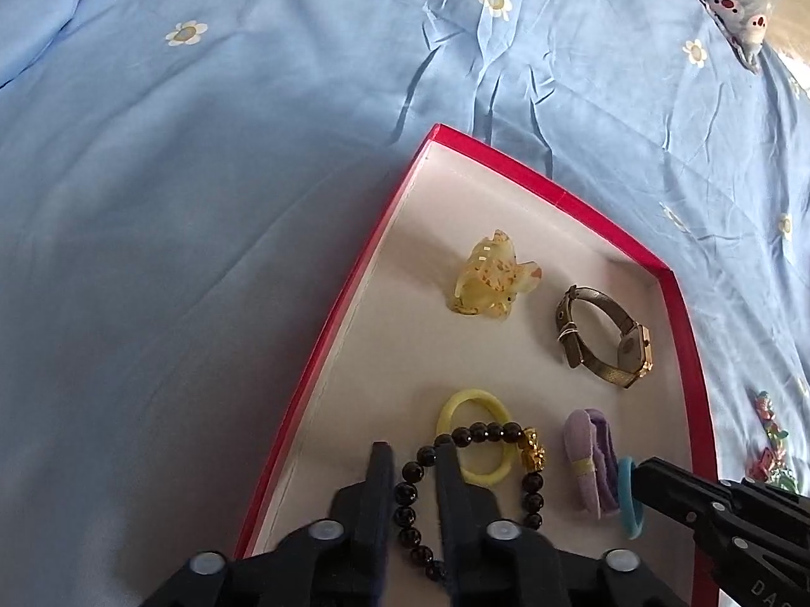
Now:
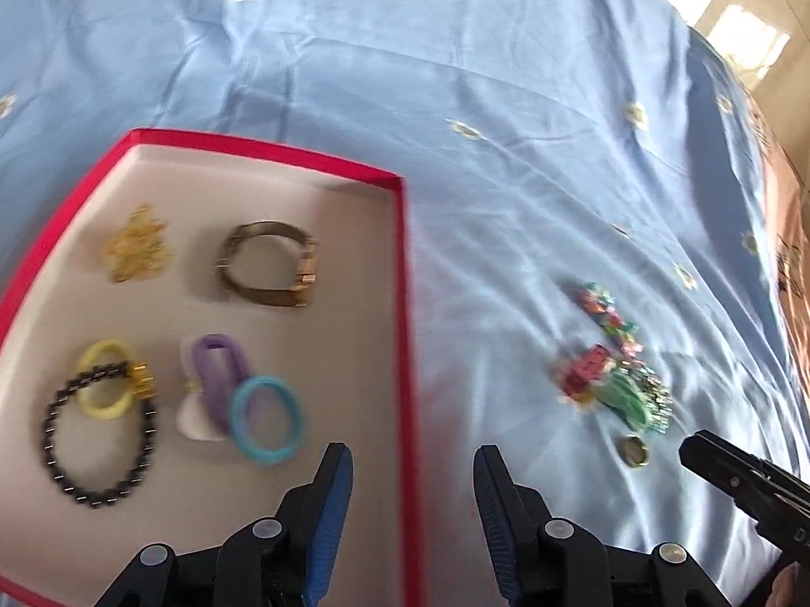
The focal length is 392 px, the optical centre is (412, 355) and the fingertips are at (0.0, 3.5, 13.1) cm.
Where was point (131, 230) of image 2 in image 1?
[497, 261]
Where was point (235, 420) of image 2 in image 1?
[627, 501]
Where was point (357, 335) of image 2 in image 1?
[660, 422]
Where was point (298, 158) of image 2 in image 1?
[593, 221]
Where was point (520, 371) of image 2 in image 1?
[734, 465]
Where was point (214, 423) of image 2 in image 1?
[601, 501]
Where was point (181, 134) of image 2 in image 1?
[486, 149]
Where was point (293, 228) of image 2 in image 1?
[618, 305]
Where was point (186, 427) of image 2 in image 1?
[589, 506]
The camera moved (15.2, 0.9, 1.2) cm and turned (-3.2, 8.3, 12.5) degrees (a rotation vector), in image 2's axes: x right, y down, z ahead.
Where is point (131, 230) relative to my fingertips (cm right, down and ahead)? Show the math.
In image 1: (497, 261)
Lens distortion: too large to triangulate
Depth ≈ 16.1 cm
Right of the camera ≈ -14.9 cm
Down from the camera ≈ -6.7 cm
Offset = (right, down, depth) − fingertips = (-14.9, -6.7, 16.1) − (0.0, 3.5, 13.1) = (-14.9, -10.2, 3.0) cm
Between the fingers? no
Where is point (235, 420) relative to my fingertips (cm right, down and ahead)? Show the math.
In image 1: (627, 501)
Lens distortion: too large to triangulate
Depth ≈ 14.6 cm
Right of the camera ≈ -7.2 cm
Down from the camera ≈ 2.6 cm
Offset = (right, down, depth) − fingertips = (-7.2, 2.6, 14.6) − (0.0, 3.5, 13.1) = (-7.2, -0.9, 1.5) cm
Between the fingers? no
